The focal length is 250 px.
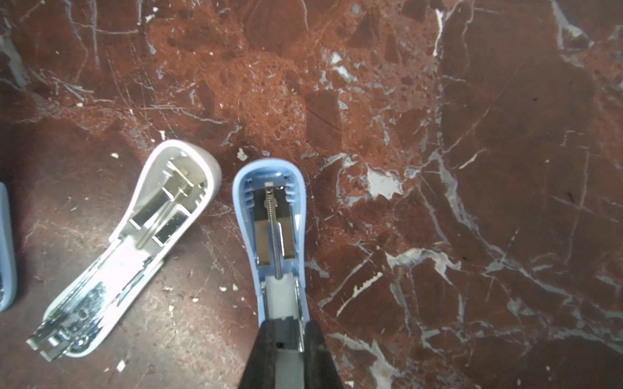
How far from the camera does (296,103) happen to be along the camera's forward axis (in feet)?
0.450

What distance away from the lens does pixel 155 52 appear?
12.5cm

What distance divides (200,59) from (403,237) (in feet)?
0.469

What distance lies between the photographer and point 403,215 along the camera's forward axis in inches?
5.70

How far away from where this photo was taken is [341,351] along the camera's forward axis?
5.32 inches

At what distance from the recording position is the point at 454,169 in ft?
0.496

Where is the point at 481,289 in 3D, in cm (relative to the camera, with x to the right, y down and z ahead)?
(9.3, 4.9, 15.0)

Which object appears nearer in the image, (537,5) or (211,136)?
(211,136)

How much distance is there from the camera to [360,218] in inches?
5.53

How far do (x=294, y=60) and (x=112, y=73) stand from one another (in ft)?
0.317

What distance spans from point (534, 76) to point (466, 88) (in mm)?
44

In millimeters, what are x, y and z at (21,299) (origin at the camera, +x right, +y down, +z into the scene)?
(-141, 48, 109)

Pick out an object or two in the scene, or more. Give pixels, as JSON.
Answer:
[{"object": "blue stapler", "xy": [271, 211]}]

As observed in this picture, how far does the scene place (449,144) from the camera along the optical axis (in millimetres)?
151

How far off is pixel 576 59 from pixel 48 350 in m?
0.311

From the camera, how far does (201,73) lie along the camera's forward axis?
12.9 cm

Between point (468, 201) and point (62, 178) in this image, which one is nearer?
point (62, 178)
